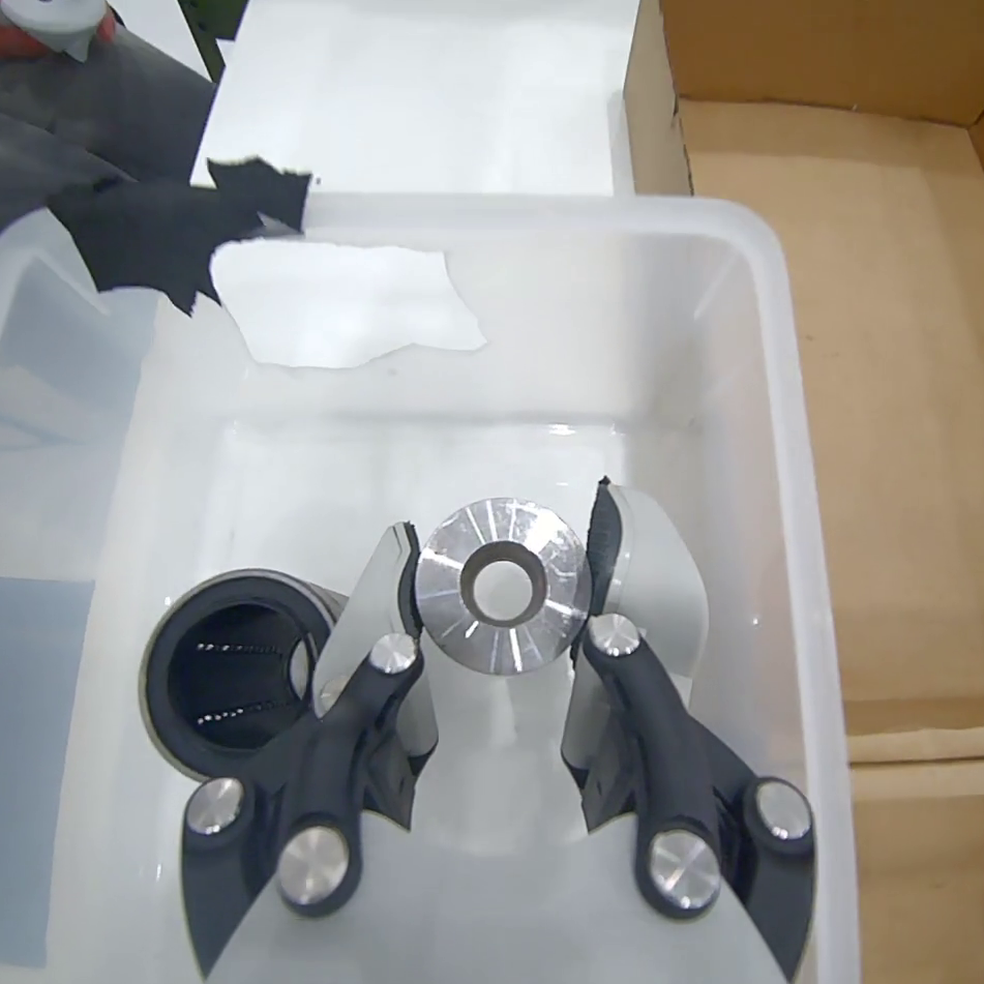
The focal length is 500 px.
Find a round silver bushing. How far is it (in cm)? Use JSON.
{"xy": [504, 605], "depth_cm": 11.4}
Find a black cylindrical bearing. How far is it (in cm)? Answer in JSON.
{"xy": [225, 673], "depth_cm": 13.4}
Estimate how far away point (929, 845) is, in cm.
16.9
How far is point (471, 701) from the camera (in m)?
0.182
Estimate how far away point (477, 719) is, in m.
0.181
